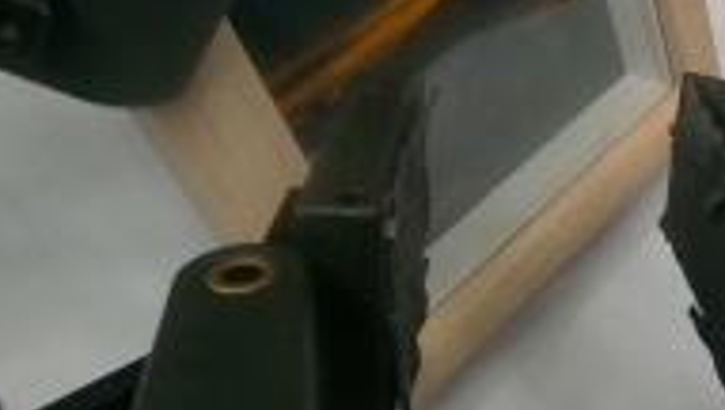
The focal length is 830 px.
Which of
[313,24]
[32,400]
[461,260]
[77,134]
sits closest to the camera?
[313,24]

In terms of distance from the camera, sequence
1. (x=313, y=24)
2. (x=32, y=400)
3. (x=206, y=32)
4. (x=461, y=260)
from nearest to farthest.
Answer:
(x=206, y=32) < (x=313, y=24) < (x=461, y=260) < (x=32, y=400)

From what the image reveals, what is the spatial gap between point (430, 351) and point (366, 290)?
0.317 feet

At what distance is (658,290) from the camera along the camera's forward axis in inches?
7.41

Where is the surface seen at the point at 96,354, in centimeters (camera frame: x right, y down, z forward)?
(-6.0, 3.4, 20.4)

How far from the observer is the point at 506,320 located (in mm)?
177

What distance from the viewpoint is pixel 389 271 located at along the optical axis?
0.08 meters

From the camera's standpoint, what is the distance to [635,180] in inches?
7.34

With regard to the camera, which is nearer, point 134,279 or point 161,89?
point 161,89

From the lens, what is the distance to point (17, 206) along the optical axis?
231mm

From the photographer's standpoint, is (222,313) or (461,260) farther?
(461,260)

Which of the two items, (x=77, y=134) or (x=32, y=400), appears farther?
(x=77, y=134)

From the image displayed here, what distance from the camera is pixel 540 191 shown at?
181 mm

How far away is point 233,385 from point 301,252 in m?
0.02

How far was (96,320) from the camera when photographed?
20.9 cm

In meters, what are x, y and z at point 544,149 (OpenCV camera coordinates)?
(0.041, -0.012, 0.181)

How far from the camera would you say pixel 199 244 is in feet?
0.71

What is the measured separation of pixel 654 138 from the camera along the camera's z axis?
18.6 centimetres

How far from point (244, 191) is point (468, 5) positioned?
2.36 inches

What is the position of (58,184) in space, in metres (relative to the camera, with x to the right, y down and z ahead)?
(-0.080, -0.006, 0.233)

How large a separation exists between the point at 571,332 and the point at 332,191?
12.3cm

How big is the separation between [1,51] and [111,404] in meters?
0.05
